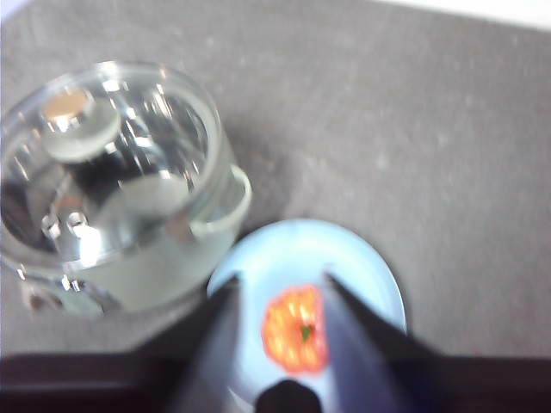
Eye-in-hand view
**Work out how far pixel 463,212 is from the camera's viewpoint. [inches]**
About 17.8in.

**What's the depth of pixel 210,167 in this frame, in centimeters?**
About 34.8cm.

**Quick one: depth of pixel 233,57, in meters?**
About 0.636m.

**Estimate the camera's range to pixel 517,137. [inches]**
About 19.7in.

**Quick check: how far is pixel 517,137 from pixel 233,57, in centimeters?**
About 43.4cm.

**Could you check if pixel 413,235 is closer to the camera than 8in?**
No.

